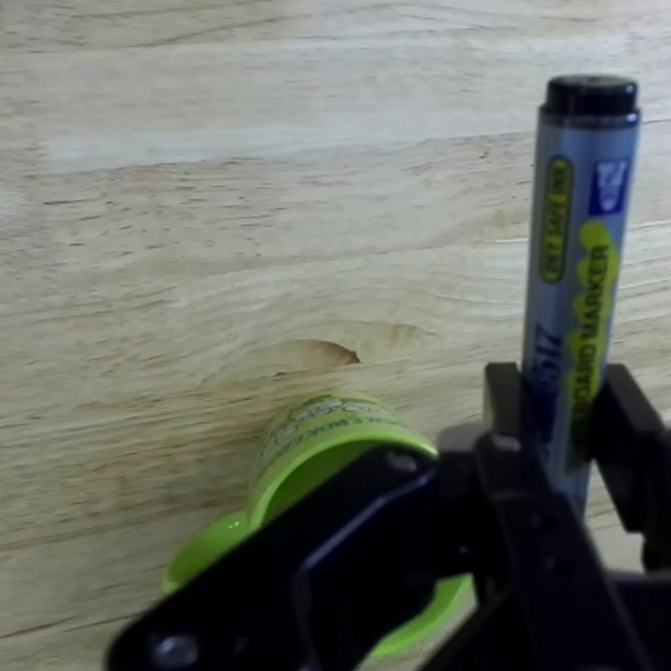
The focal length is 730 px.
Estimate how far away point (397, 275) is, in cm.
35.5
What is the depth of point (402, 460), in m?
0.121
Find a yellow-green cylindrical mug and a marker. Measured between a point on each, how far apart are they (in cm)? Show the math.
Yellow-green cylindrical mug: at (330, 427), depth ≈ 27.3 cm
Marker: at (587, 128), depth ≈ 12.7 cm
Offset in the image plane ≈ 9.6 cm
Depth offset = 27.3 − 12.7 = 14.6 cm
Total distance = √(offset in the image plane² + depth offset²) = √(9.6² + 14.6²) = 17.5 cm
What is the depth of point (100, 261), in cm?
32.4
